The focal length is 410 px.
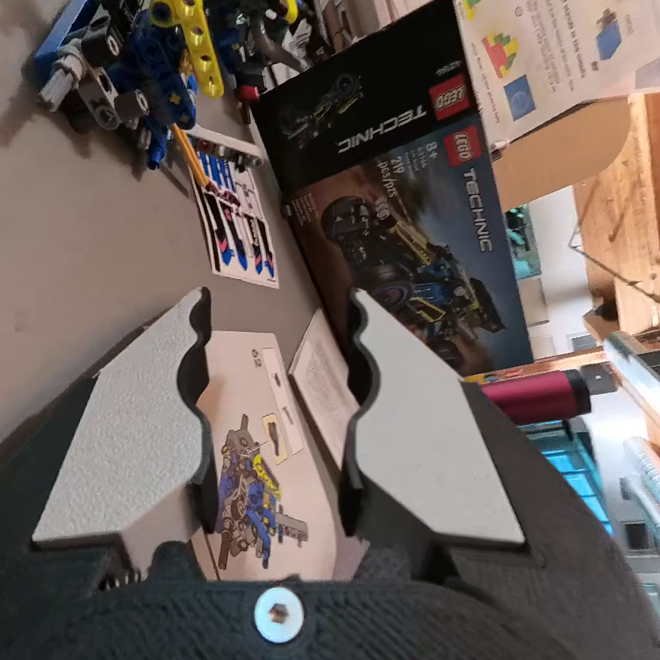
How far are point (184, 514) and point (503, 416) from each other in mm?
64

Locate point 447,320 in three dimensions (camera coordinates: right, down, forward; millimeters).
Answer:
(90, -7, 334)

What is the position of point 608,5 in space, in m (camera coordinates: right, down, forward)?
(0.240, -0.283, 0.392)

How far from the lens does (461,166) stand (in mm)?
283

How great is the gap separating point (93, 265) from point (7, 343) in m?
0.038

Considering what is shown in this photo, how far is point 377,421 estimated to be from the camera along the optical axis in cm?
8.3

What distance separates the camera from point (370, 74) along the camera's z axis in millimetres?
268

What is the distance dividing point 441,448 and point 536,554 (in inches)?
0.81

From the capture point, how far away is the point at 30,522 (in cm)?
5.8

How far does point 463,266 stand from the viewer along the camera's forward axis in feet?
1.030

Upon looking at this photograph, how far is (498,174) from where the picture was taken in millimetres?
400

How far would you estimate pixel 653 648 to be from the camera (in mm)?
56

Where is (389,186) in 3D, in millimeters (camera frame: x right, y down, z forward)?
(40, -100, 293)

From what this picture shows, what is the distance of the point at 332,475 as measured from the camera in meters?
0.264

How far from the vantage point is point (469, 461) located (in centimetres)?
7.7
